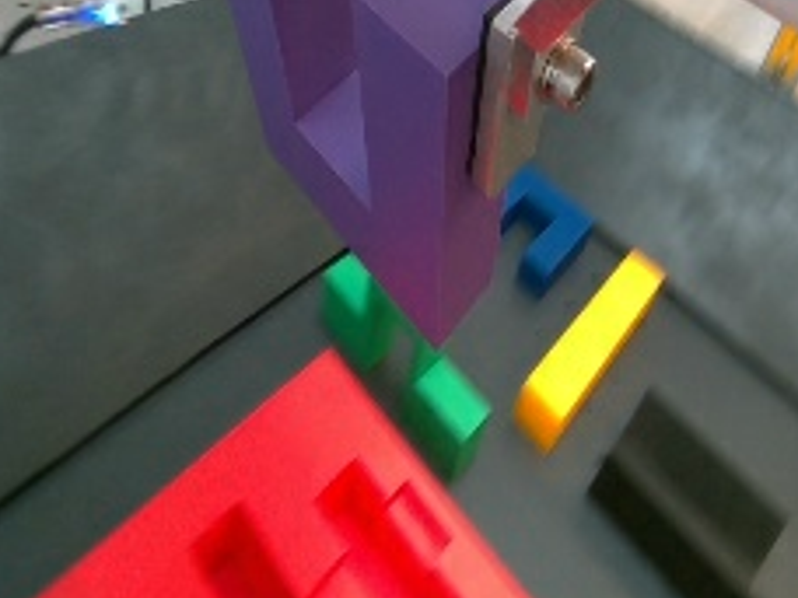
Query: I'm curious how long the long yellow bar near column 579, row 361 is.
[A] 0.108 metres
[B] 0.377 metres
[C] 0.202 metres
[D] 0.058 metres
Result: [C]
